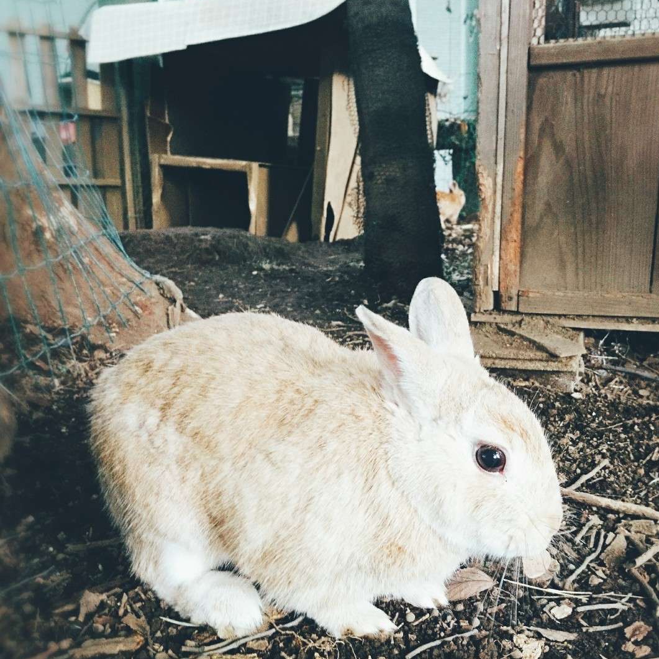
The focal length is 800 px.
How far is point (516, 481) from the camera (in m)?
0.514
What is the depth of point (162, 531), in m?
0.526
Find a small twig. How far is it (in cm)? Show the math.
Pixel: (569, 593)
Endpoints: (507, 582), (640, 597)
Size in pixels = √((640 − 507)² + (597 − 582)²) = 134 px
Physical size ≈ 9.1 cm
Distance from the camera = focal length × physical size ÷ size in pixels = 800 × 9.1 ÷ 134 = 54.3 cm
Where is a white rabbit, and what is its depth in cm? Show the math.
Pixel: (318, 465)
Endpoints: (99, 465), (549, 465)
Size in pixels = 549 − 99 = 450 px
Physical size ≈ 29.7 cm
Distance from the camera = focal length × physical size ÷ size in pixels = 800 × 29.7 ÷ 450 = 52.8 cm
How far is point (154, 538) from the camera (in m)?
0.527
